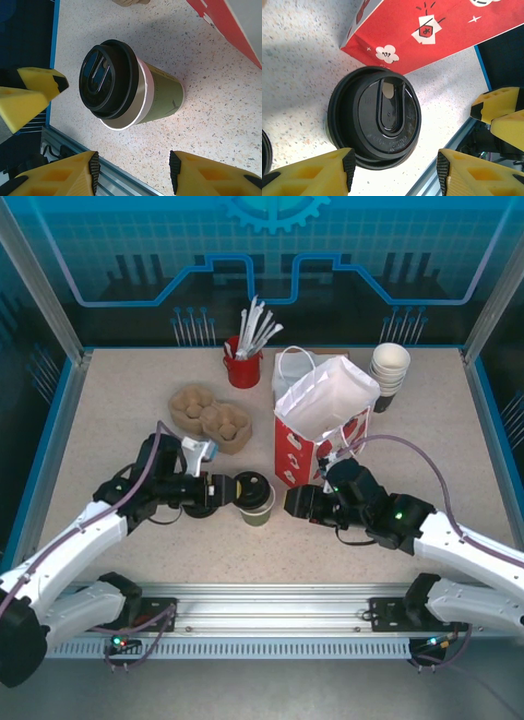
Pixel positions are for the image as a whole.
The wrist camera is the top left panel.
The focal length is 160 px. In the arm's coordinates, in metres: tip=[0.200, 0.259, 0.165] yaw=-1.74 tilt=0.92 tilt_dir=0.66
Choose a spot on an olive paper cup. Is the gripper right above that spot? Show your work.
Olive paper cup: pixel (161, 100)
Going straight down, the gripper lands at: (218, 134)
Error right in the image ≈ -0.038 m
Error up in the image ≈ 0.042 m
Image right, in the arm's axes = (cos(yaw), sin(yaw)) = (cos(-1.74), sin(-1.74)) = (-0.168, -0.986)
Image up, in the arm's axes = (-sin(yaw), cos(yaw)) = (0.986, -0.168)
Move = error right · image right + error up · image up = -0.038 · (-0.168, -0.986) + 0.042 · (0.986, -0.168) = (0.048, 0.030) m
Goal = tip + move = (0.200, 0.259) + (0.048, 0.030) = (0.248, 0.289) m
Length of the move = √(0.048² + 0.030²) = 0.057 m
Lined up (within 0.02 m)? 0.057 ≥ 0.02, so no
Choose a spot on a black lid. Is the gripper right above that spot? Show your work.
Black lid: pixel (107, 79)
Going straight down, the gripper lands at: (218, 134)
Error right in the image ≈ -0.060 m
Error up in the image ≈ 0.061 m
Image right, in the arm's axes = (cos(yaw), sin(yaw)) = (cos(-1.74), sin(-1.74)) = (-0.168, -0.986)
Image up, in the arm's axes = (-sin(yaw), cos(yaw)) = (0.986, -0.168)
Move = error right · image right + error up · image up = -0.060 · (-0.168, -0.986) + 0.061 · (0.986, -0.168) = (0.070, 0.049) m
Goal = tip + move = (0.200, 0.259) + (0.070, 0.049) = (0.270, 0.308) m
Length of the move = √(0.070² + 0.049²) = 0.085 m
Lined up (within 0.02 m)? 0.085 ≥ 0.02, so no
